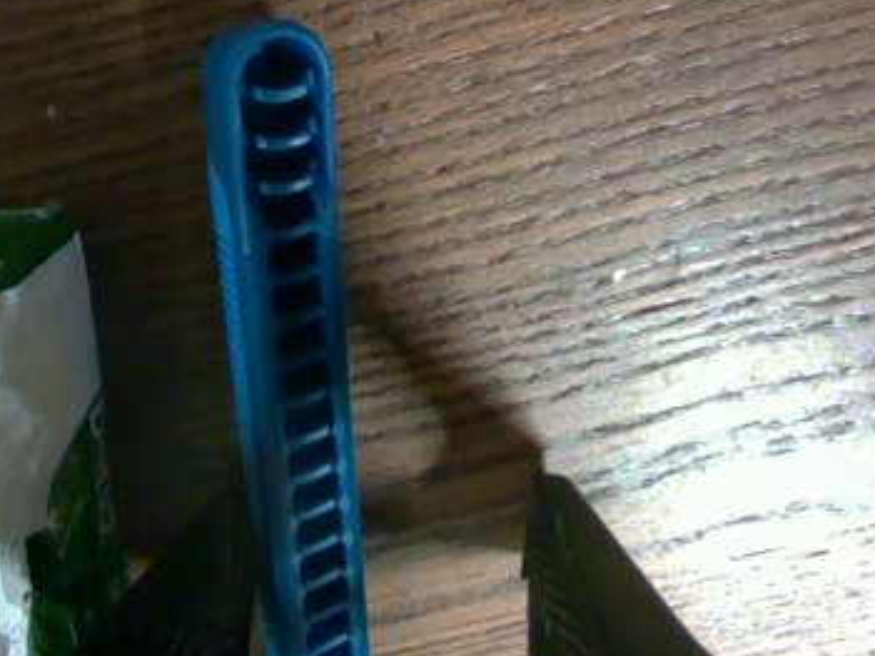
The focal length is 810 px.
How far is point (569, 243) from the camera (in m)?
0.090
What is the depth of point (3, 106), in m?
0.083
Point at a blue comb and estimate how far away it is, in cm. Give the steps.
Pixel: (270, 73)
Opposite edges: (229, 358), (346, 350)
Apparent size = sqrt((346 - 229)^2 + (358 - 350)^2) = 117 px
Physical size: about 1.2 cm
Depth = focal length * physical size / apparent size = 810 * 1.2 / 117 = 8.3 cm
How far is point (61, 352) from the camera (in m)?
0.070
